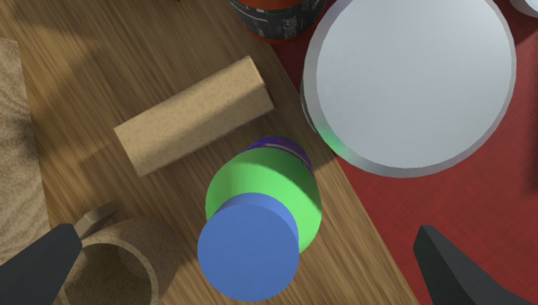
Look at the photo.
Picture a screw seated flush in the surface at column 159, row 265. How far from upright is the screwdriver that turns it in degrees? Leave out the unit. 89
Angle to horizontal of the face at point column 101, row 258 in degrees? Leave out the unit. 83
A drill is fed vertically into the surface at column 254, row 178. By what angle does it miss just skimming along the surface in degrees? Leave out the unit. 24
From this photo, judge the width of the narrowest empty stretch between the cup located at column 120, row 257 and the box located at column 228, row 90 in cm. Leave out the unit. 3.4
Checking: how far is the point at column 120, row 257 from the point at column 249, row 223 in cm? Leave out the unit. 19.9
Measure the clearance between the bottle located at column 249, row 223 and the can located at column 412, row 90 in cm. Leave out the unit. 1.3
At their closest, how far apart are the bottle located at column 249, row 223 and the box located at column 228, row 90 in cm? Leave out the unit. 1.3
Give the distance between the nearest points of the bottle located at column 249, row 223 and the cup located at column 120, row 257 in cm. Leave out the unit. 6.2
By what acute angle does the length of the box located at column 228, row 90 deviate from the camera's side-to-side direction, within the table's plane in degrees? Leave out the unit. 27
